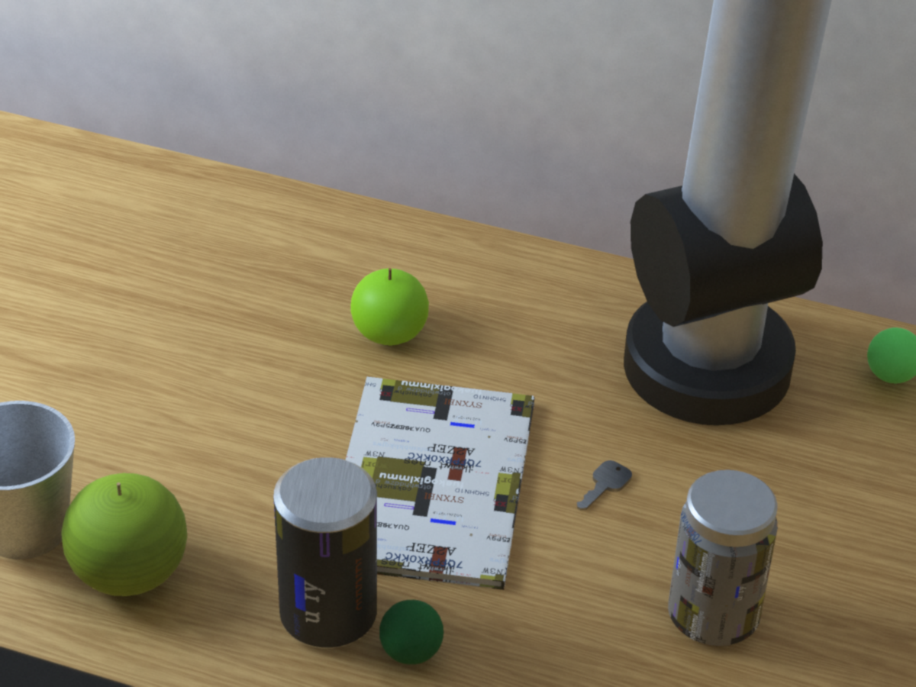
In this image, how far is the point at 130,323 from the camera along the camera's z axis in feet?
5.230

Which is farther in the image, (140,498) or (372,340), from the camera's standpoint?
(372,340)

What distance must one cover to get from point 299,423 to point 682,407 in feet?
0.940

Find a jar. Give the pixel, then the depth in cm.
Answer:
[723,557], 130.0 cm

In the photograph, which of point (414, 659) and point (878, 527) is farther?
point (878, 527)

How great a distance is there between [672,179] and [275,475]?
1.560 ft

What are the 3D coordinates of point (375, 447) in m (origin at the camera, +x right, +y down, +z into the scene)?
(-0.061, 0.076, 1.485)

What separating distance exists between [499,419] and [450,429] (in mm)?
38

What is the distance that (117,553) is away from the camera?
1.335 m

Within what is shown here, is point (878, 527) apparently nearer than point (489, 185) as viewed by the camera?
Yes

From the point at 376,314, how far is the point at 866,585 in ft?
1.371

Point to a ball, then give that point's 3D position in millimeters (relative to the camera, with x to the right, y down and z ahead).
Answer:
[411,631], at (-30, 187, 1319)

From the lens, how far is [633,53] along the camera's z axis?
1669 millimetres

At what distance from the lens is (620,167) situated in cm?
174.7

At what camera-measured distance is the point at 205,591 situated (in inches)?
54.73

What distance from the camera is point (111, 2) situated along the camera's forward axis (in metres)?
1.819

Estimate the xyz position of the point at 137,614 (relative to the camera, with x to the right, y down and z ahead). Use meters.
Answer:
(-0.217, 0.184, 1.373)

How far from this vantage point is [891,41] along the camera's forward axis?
1582 mm

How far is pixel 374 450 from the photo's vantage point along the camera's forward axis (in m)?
1.482
